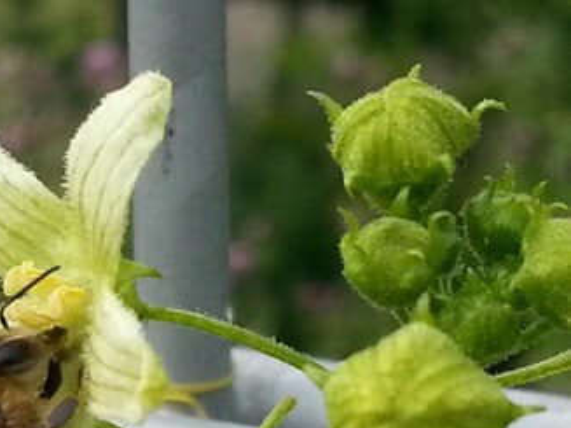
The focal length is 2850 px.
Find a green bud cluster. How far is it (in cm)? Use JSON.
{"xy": [439, 245], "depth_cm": 9.7}
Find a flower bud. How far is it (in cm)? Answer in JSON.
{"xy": [412, 421], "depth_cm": 9.0}
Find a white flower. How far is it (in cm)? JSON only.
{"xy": [60, 233], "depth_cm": 10.5}
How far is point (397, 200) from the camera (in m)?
0.098
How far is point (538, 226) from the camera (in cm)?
9.7
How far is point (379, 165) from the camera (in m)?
0.099
